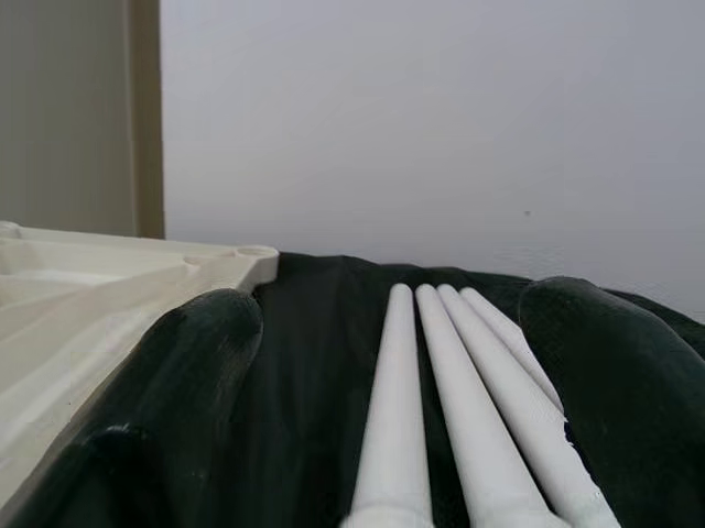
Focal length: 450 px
Checking: how far is the surface at [454, 117] from my camera right now?
Answer:
597 mm.
how far away is the surface at [300, 436] from the camera in this shot
Answer:
246 mm.
Say the depth of the surface at [239, 279].
Answer:
465 mm.
Could you check if the surface at [327, 26] is closer to the camera than 1000 mm?
Answer:
Yes.
Let me know the depth of the surface at [176, 403].
Answer:
62 mm.
How far into the scene is the surface at [93, 351], counting from the camera?
Answer:
321 mm.
Camera-to-surface at [343, 443] range?
Answer:
244 mm.
